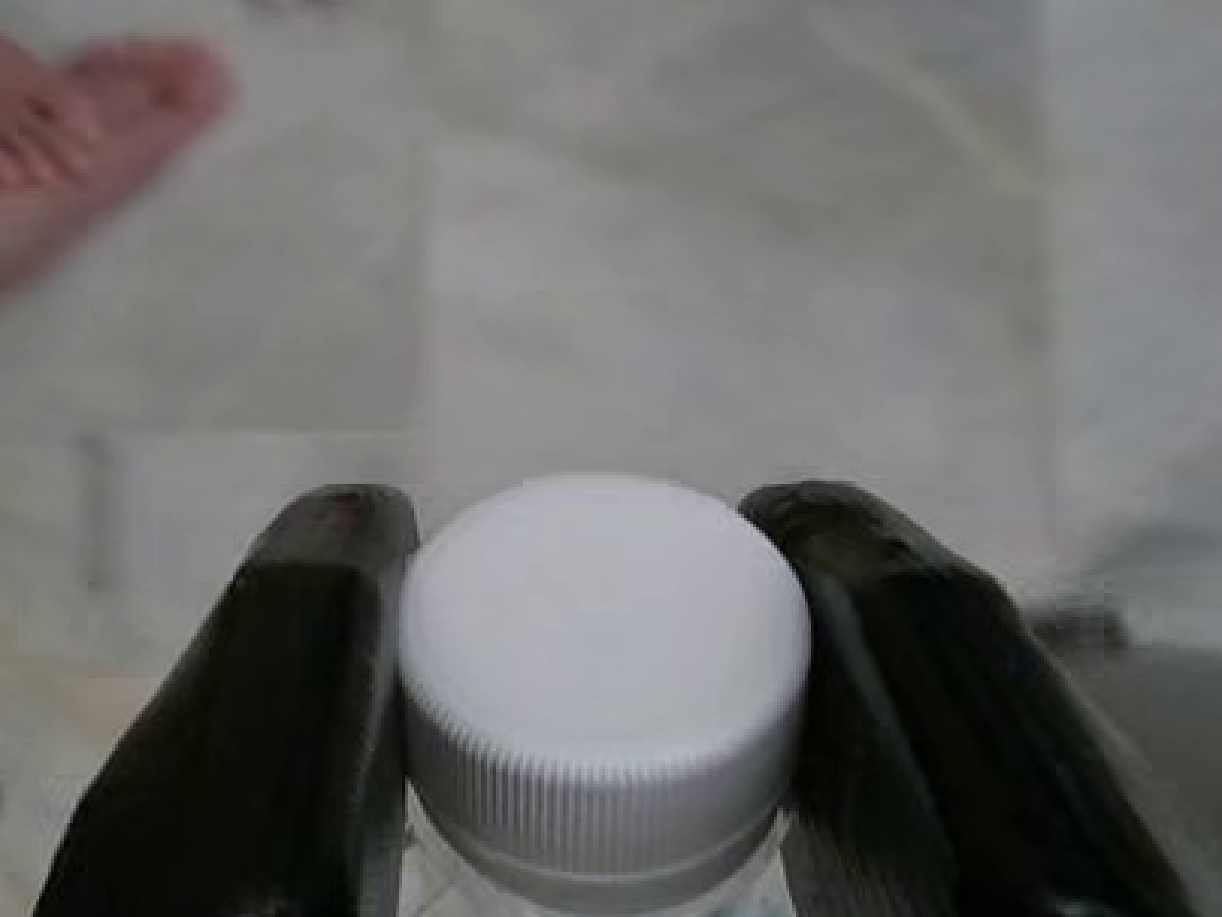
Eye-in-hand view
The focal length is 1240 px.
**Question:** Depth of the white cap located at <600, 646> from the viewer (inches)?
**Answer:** 3 in

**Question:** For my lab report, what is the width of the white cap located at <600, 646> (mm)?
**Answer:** 24 mm

